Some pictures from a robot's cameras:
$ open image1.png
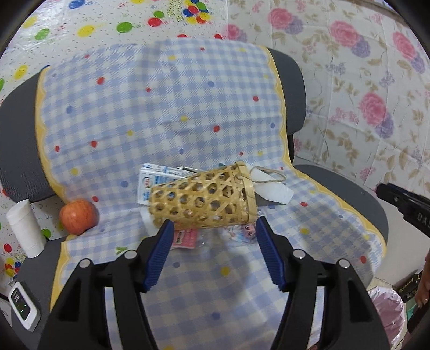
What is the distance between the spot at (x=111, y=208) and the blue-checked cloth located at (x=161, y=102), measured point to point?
23.9cm
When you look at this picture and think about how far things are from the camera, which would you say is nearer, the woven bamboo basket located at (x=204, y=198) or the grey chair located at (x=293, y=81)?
the woven bamboo basket
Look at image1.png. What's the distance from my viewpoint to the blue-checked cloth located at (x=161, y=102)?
27.6cm
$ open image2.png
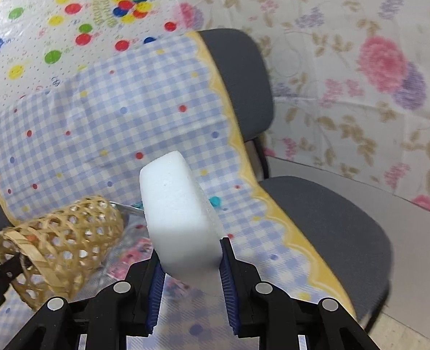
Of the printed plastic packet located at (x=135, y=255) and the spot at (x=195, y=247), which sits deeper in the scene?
the printed plastic packet located at (x=135, y=255)
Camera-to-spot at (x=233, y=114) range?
45.3cm
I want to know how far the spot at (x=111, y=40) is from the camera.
55.5cm
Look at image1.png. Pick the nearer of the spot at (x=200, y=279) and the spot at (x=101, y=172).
the spot at (x=200, y=279)
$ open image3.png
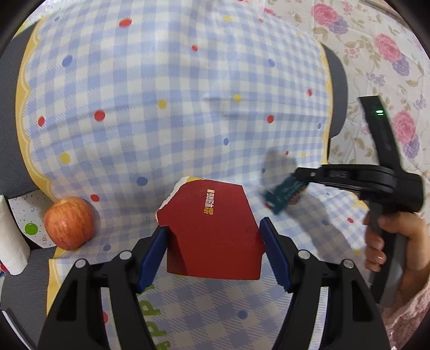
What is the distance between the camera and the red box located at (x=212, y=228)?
10.8cm
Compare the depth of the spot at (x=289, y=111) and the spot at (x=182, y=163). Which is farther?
the spot at (x=289, y=111)
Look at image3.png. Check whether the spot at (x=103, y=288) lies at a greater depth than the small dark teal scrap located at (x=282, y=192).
no
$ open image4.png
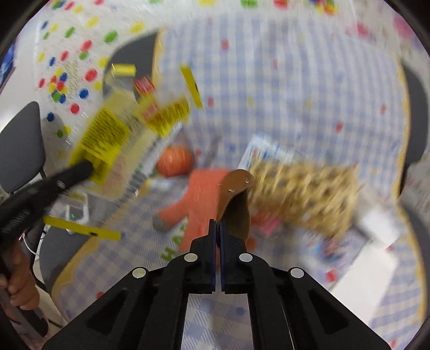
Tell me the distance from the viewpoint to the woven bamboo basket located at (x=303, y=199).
15.1cm
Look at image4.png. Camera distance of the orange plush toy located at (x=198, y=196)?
26.2cm
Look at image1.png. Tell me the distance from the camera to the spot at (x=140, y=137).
27.0cm
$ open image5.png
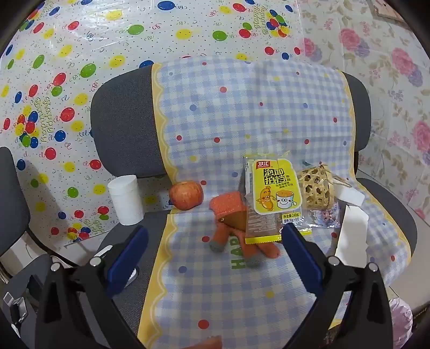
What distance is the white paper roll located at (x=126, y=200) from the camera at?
33.2cm
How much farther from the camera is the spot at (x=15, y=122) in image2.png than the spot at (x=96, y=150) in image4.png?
21.3cm
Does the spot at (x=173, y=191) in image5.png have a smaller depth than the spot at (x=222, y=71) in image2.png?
yes
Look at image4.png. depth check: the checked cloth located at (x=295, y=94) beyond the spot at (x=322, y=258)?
yes
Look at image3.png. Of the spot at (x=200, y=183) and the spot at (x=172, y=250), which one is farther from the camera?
the spot at (x=200, y=183)
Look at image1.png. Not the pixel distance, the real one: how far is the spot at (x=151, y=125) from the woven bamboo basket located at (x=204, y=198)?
18.2cm
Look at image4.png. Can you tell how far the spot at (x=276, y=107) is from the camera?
25.5cm
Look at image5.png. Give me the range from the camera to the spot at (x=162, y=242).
31.1cm
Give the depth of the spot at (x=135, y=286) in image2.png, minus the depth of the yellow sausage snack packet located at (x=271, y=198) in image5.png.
-19.1cm
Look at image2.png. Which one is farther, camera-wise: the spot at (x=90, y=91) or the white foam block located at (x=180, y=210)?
the spot at (x=90, y=91)
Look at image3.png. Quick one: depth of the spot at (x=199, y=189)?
16.9cm
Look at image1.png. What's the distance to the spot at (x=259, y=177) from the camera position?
24.5cm
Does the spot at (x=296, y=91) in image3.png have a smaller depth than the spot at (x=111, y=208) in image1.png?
yes
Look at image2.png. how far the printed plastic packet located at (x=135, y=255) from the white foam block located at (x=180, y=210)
26.0cm
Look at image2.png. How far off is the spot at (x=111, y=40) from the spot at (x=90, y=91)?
30.7cm
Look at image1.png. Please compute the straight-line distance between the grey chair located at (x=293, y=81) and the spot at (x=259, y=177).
35.5cm
